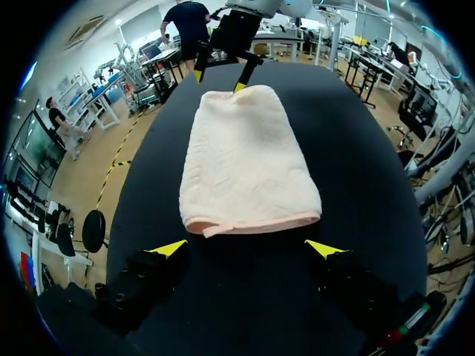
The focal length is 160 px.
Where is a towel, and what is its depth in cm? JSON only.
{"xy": [249, 159], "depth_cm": 23.8}
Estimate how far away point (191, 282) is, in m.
0.18
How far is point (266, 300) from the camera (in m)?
0.16
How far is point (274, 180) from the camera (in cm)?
20.7
